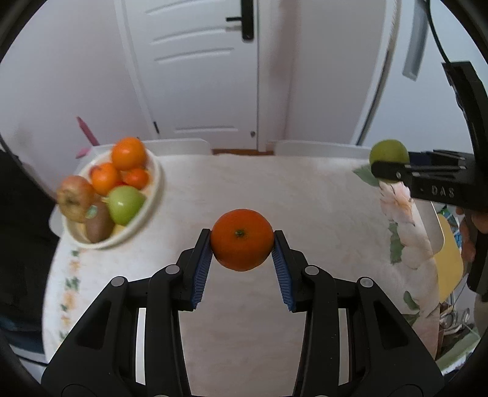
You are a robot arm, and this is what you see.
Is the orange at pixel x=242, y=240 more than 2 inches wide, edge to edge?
No.
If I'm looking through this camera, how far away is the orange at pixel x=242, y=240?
3.8 inches or so.
